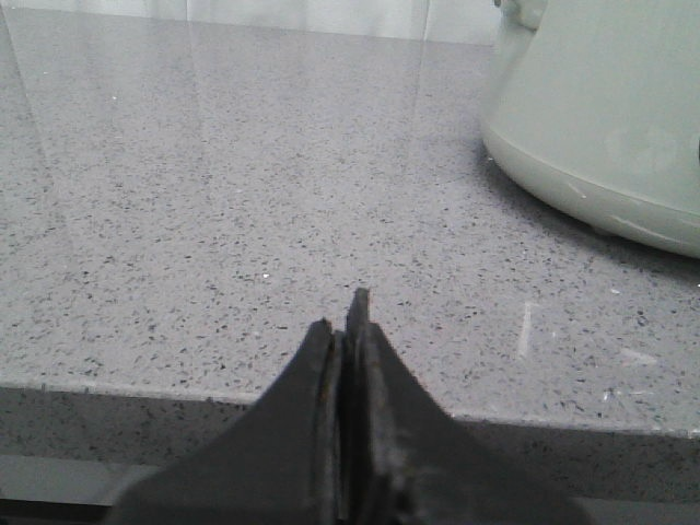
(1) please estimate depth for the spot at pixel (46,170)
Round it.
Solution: 32 cm
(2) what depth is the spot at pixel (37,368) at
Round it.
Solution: 18 cm
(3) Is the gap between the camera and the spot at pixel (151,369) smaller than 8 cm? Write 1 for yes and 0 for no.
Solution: 0
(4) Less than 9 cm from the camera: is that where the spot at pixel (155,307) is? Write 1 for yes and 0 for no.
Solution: 0
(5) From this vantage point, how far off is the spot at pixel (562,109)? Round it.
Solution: 26 cm
